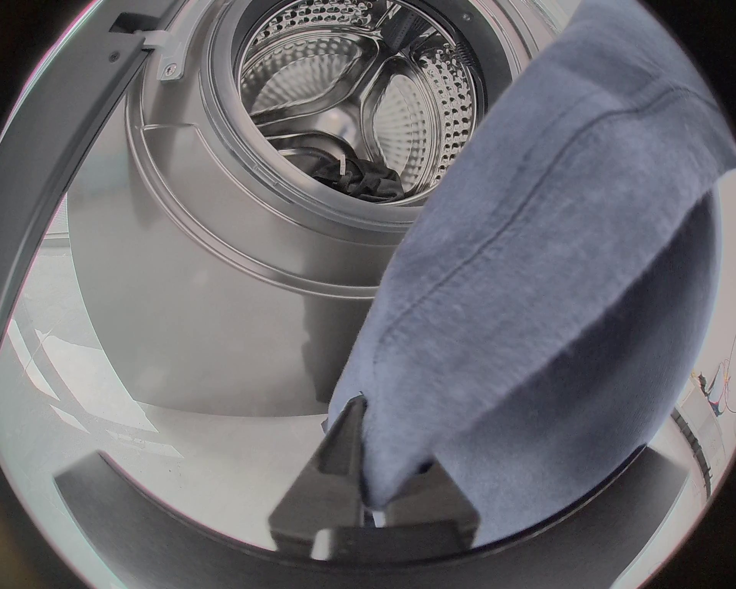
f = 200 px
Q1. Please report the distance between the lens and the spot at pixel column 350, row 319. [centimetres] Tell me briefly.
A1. Somewhere near 21 cm.

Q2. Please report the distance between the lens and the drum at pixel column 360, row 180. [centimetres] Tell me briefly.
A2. Somewhere near 26 cm.

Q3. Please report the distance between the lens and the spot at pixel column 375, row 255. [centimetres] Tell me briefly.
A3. Somewhere near 18 cm.

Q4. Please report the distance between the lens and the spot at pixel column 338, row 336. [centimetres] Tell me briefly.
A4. Somewhere near 21 cm.

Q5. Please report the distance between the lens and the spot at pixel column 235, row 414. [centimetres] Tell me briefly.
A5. Somewhere near 23 cm.

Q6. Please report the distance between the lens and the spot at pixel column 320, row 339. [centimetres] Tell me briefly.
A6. Somewhere near 21 cm.

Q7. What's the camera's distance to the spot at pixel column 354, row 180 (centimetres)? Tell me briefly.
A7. 26 cm or so.

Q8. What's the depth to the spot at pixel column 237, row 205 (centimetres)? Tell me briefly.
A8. Roughly 13 cm.

